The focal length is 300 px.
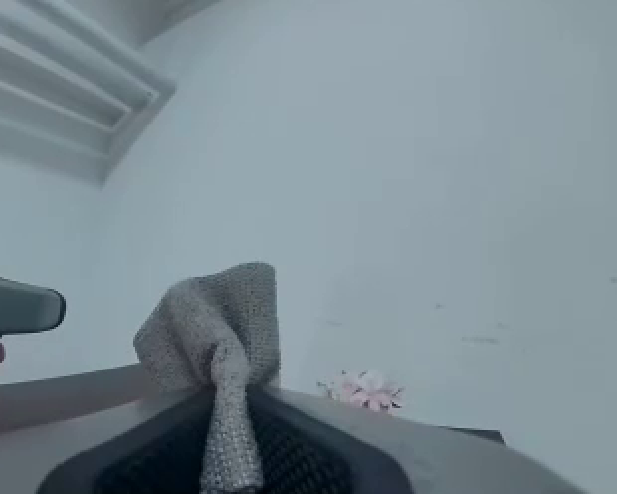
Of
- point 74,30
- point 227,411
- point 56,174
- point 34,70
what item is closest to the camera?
point 227,411

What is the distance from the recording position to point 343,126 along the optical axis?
0.996 m

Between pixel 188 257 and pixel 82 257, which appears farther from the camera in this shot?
pixel 82 257

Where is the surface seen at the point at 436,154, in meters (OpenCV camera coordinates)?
(0.388, -0.267, 0.885)

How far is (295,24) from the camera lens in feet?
3.715

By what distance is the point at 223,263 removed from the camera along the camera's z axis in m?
1.077

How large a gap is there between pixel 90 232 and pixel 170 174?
62.2 cm

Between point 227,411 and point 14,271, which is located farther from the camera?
point 14,271

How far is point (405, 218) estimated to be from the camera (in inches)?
35.15

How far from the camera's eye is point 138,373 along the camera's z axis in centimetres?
90.3

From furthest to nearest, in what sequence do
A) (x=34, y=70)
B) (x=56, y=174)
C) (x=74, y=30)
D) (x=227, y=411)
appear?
(x=56, y=174), (x=34, y=70), (x=74, y=30), (x=227, y=411)

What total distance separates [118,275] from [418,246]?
1.300 m

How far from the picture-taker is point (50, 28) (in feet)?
2.431

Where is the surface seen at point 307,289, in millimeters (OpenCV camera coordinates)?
(-1, 134, 955)

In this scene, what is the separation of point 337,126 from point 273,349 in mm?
993

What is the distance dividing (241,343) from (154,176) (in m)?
1.417

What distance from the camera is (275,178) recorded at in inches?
41.56

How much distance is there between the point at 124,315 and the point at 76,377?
51.5 centimetres

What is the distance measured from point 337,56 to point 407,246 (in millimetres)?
735

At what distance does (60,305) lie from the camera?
128mm

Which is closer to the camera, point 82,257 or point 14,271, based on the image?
point 14,271

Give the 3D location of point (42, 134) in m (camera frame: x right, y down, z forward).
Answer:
(-1.315, -0.586, 1.083)

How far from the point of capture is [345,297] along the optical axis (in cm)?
91.4
